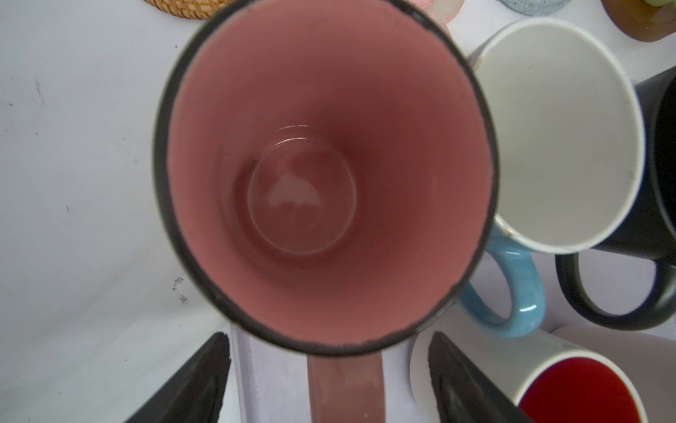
Q1. Guess how far the point at x=89, y=94 is from the lens. (Unit: cm)
A1. 15.3 centimetres

Q2. Looking at this photo, is the point at x=453, y=295 farther from the camera than the point at x=631, y=323?
A2. no

Q3. How far back is the point at x=28, y=377 relative to the point at x=621, y=120, as seen by the camera (cm)?
A3. 3.6 centimetres

Q4. Which of the point at x=262, y=26 and the point at x=70, y=171 is the camera farther from?
A4. the point at x=70, y=171

Q5. What is the Euclidean distance between the point at x=631, y=323 and the point at x=453, y=295 (cm)?
A5. 14.4 centimetres

